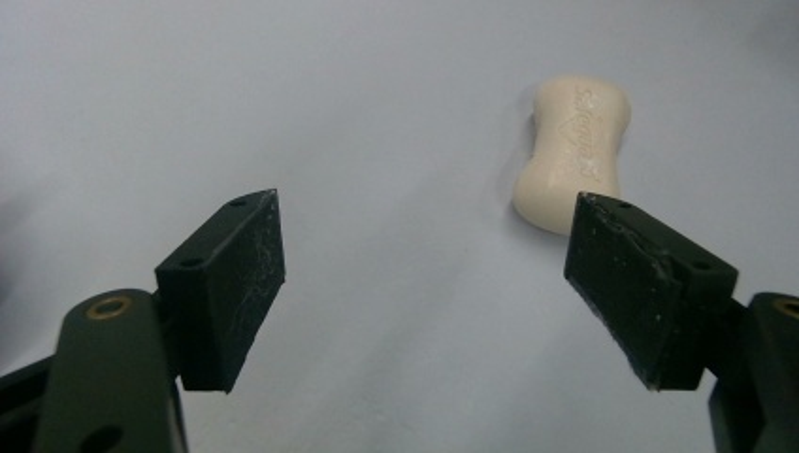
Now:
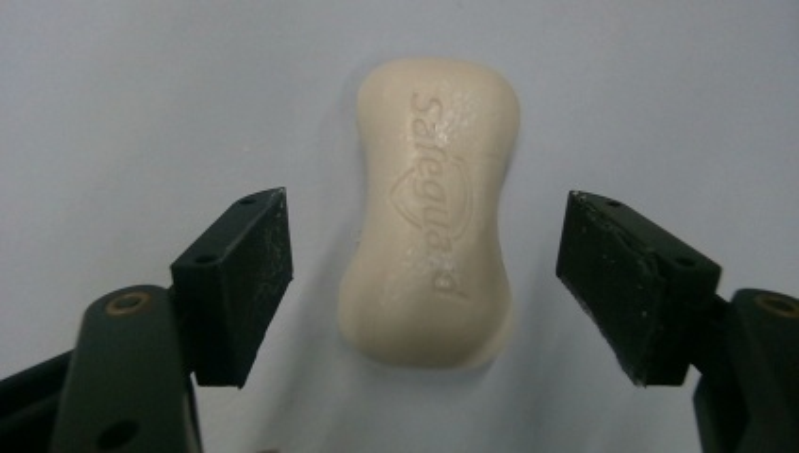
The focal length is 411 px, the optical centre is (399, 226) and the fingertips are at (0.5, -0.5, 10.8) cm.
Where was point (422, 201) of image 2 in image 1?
[577, 133]
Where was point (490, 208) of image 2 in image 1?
[614, 148]
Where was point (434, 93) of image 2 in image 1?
[587, 87]
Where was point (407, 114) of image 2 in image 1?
[572, 93]
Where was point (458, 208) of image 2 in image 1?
[597, 140]
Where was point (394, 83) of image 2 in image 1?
[564, 81]
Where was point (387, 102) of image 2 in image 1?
[560, 87]
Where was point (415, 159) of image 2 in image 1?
[575, 115]
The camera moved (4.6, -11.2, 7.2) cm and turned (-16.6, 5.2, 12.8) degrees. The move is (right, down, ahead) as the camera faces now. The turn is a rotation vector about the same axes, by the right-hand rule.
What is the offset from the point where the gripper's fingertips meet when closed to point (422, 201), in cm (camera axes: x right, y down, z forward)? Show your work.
Same point in image 1: (577, 133)
Lens distortion: small
Without the rotation = (577, 133) rotated by (16.6, -5.2, -12.8) degrees = (513, -37)
Shift in y = -37 - 201 = -238 px
Pixels from centre = -37 - 226 = -263 px
Depth = (focal length * move down - pixels from centre * move ahead) / shift = (411 * (-11.2) - (-263) * 7.2) / (-238) = (-4603.2 - (-1893.6)) / (-238) = -2709.6 / (-238) = 11.4 cm
Right of the camera = (x - centre x) * depth / focal length = (422 - 399) * 11.4 / 411 = 0.6 cm
Down from the camera = (y - centre y) * depth / focal length = (201 - 226) * 11.4 / 411 = -0.7 cm
Offset = (right, down, depth) - fingertips = (0.6, -0.7, 11.4) - (0.5, -0.5, 10.8) = (0.1, -0.2, 0.6) cm
Between the fingers? maybe
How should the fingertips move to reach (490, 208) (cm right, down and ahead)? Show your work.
Same point in image 1: (614, 148)
Lens distortion: small
Without the rotation = (614, 148) rotated by (16.6, -5.2, -12.8) degrees = (553, -27)
Shift in y = -27 - 208 = -235 px
Pixels from centre = -27 - 226 = -253 px
Depth = (focal length * move down - pixels from centre * move ahead) / shift = (411 * (-11.2) - (-253) * 7.2) / (-235) = (-4603.2 - (-1821.6)) / (-235) = -2781.6 / (-235) = 11.8 cm
Right of the camera = (x - centre x) * depth / focal length = (490 - 399) * 11.8 / 411 = 2.6 cm
Down from the camera = (y - centre y) * depth / focal length = (208 - 226) * 11.8 / 411 = -0.5 cm
Offset = (right, down, depth) - fingertips = (2.6, -0.5, 11.8) - (0.5, -0.5, 10.8) = (2.1, 0.0, 1.0) cm
Between the fingers? maybe
